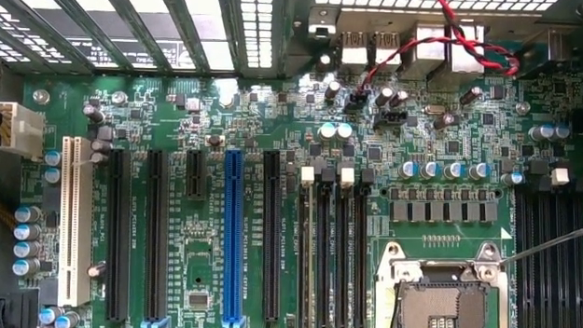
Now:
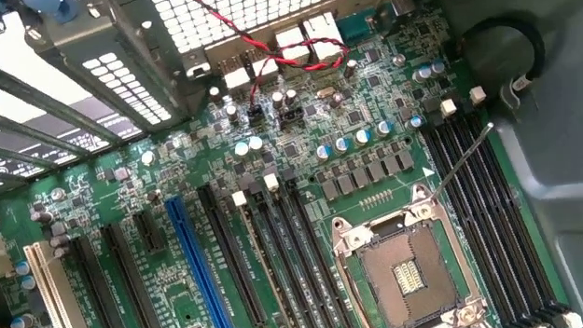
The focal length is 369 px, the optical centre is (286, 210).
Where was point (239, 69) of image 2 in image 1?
[360, 48]
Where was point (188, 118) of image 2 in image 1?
[284, 77]
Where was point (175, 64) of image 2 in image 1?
[301, 14]
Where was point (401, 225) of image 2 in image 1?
[456, 277]
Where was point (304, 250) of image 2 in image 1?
[347, 261]
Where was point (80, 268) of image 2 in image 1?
[111, 183]
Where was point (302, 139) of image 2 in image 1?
[391, 147]
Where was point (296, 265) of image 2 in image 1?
[331, 273]
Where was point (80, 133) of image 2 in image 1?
[175, 42]
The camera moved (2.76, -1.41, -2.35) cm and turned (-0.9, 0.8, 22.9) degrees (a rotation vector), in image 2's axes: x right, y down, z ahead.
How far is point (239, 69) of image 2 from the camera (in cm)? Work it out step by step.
In image 1: (360, 48)
Lens distortion: small
Corrected for the turn = (360, 48) rotated by (0.9, -0.8, -22.9) degrees = (285, 26)
Shift in x = 285 - 239 = 46 px
Pixels from centre = 285 - 286 = -1 px
Depth = (focal length · move right - pixels from centre · move ahead) / shift = (369 · 2.76 - (-1) · (-2.35)) / 46 = (1018.44 - 2.35) / 46 = 1016.09 / 46 = 22.1 cm
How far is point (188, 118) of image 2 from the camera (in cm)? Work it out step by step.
In image 1: (284, 77)
Lens distortion: small
Corrected for the turn = (284, 77) rotated by (0.9, -0.8, -22.9) degrees = (226, 83)
Shift in x = 226 - 188 = 38 px
Pixels from centre = 226 - 286 = -60 px
Depth = (focal length · move right - pixels from centre · move ahead) / shift = (369 · 2.76 - (-60) · (-2.35)) / 38 = (1018.44 - 141) / 38 = 877.44 / 38 = 23.1 cm
